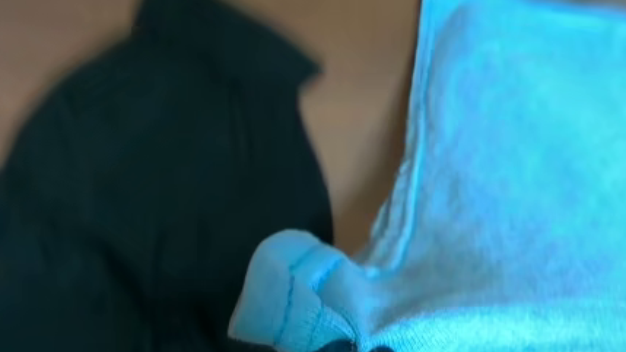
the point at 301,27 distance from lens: 48.7 cm
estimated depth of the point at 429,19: 46.9 cm
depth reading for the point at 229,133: 45.6 cm
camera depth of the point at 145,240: 43.4 cm
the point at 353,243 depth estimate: 43.8 cm
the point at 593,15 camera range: 44.9 cm
